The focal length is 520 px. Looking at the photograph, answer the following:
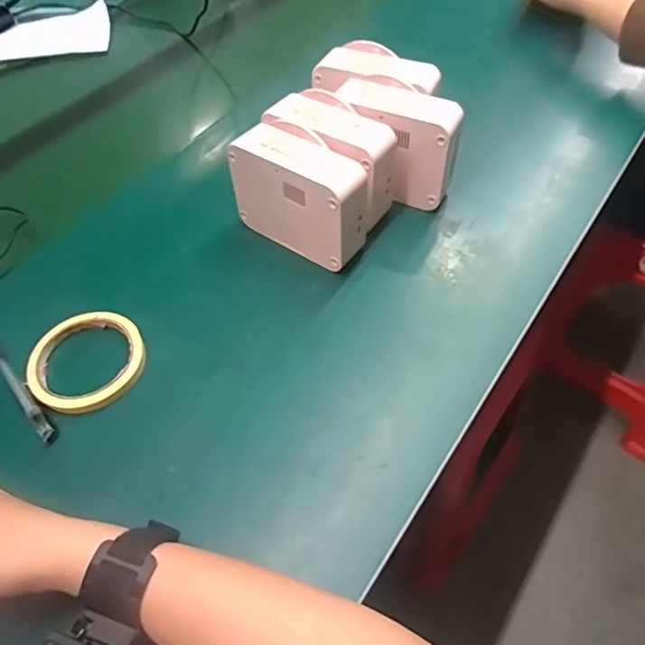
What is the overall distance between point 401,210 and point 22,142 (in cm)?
49.1

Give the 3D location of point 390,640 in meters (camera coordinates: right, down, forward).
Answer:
(0.034, 0.157, 0.257)

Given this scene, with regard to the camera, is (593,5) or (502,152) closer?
(593,5)

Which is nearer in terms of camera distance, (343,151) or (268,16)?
(343,151)

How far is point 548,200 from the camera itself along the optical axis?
2.952ft

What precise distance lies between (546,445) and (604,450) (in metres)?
0.171

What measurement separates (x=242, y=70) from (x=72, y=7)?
1.028 ft

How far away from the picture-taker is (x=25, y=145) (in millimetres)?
660

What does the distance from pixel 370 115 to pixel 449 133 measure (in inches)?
2.93

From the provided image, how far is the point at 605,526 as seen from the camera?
1.026m

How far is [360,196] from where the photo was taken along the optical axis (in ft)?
1.450

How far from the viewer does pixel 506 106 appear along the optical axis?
2.939ft

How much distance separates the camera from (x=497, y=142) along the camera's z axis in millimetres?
928

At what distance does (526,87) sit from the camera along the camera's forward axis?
865mm

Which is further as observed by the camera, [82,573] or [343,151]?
[343,151]

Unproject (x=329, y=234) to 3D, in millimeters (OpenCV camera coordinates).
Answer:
(6, -75, 442)

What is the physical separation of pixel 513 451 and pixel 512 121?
1.943ft

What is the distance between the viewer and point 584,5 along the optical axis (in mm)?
658

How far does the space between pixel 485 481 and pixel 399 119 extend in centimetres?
71.1

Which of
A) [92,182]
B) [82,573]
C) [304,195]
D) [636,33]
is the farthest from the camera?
[92,182]

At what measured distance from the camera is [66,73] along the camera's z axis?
805 mm

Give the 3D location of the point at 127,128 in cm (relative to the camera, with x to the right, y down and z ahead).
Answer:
(-27.8, -27.7, 74.2)

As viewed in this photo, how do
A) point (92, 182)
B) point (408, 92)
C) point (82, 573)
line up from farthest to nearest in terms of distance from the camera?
point (92, 182) > point (408, 92) > point (82, 573)
